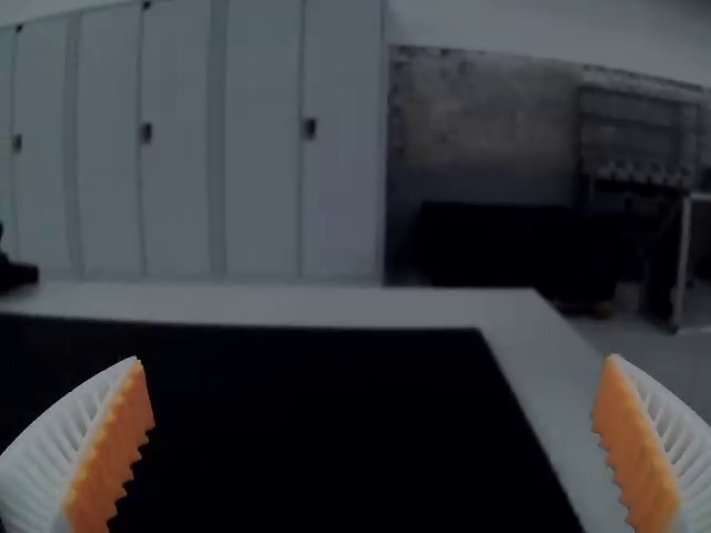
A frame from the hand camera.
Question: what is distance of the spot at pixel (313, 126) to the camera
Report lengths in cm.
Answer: I'd estimate 332.5 centimeters.

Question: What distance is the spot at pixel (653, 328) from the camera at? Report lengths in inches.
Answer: 120.9 inches or so.

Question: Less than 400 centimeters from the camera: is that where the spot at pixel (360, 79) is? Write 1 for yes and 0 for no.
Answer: 1

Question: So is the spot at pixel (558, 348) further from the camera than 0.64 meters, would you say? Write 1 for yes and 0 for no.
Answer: 1

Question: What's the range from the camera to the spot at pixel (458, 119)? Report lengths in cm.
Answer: Approximately 374.6 centimeters.

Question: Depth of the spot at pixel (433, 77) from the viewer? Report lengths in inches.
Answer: It's about 144.5 inches away.

